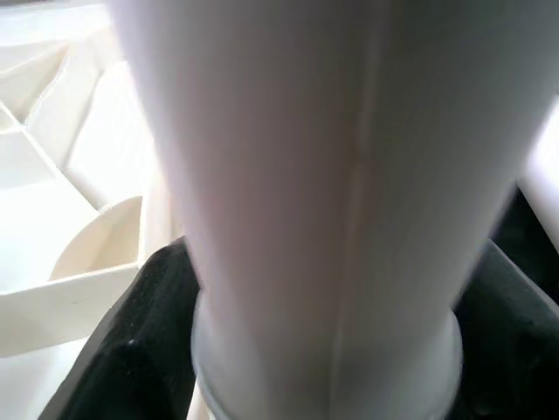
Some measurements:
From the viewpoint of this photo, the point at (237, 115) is 66 mm away.
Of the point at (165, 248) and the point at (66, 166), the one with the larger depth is the point at (66, 166).
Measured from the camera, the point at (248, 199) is 61 mm away.
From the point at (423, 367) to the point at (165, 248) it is 55 mm.
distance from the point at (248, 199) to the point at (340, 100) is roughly 22 mm
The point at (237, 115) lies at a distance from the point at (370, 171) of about 27 mm.
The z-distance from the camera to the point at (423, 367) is 60 mm.
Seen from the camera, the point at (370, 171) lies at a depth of 57 mm.
